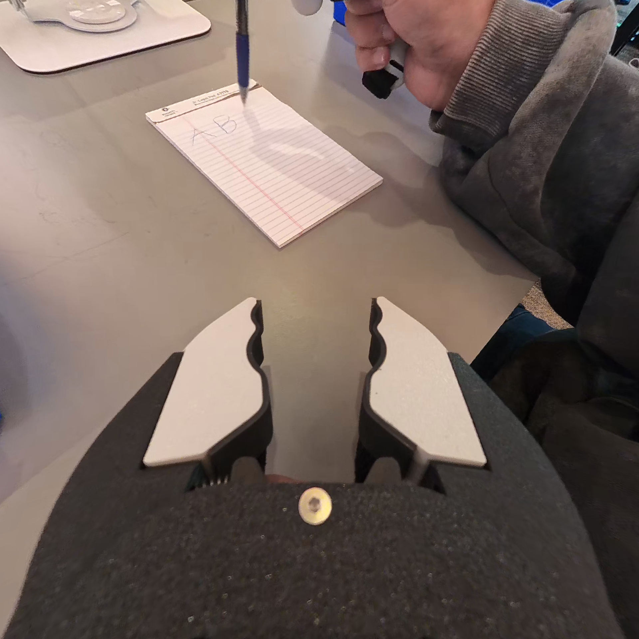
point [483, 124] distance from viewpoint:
20 centimeters
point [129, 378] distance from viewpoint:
16 centimeters
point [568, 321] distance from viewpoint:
24 centimeters
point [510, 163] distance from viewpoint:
19 centimeters
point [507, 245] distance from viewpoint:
23 centimeters
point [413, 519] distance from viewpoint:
5 centimeters
